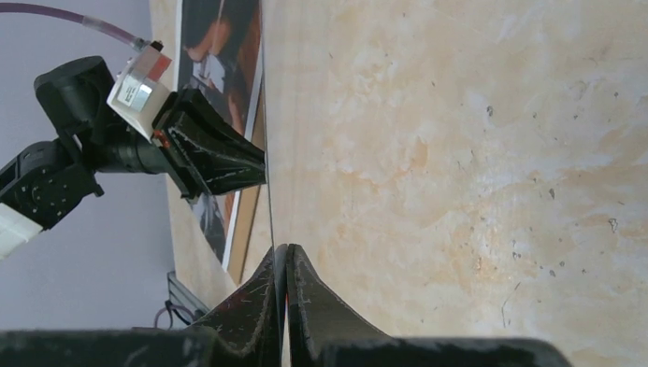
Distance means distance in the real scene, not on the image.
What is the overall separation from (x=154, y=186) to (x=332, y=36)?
0.663 meters

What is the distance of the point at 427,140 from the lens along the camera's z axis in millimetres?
275

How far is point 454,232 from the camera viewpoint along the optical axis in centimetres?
26.5

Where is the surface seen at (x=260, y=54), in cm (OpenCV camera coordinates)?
(-6.9, -13.9, 43.7)

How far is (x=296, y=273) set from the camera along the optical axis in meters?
0.110

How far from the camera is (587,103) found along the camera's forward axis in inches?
7.78

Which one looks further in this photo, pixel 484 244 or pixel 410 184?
pixel 410 184

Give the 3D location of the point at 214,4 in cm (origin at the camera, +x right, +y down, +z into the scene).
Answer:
(-14.2, -23.3, 52.1)

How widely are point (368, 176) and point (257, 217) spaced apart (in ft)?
0.690

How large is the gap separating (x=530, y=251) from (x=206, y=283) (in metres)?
0.573

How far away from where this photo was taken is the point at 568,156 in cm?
20.6

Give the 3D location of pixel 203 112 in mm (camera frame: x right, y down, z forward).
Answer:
(-115, -67, 380)

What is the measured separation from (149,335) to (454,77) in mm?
252

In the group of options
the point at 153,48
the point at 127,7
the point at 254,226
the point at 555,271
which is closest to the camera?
the point at 555,271

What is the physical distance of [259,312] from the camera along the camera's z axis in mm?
84

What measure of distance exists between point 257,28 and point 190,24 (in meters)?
0.221

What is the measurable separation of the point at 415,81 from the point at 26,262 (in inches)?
32.18

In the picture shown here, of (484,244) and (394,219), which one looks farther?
(394,219)

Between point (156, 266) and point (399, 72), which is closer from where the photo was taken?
point (399, 72)

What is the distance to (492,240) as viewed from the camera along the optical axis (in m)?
0.243

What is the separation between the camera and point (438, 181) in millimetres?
271

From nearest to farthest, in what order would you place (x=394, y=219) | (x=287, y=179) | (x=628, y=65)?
(x=628, y=65) < (x=394, y=219) < (x=287, y=179)

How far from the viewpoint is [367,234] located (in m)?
0.333
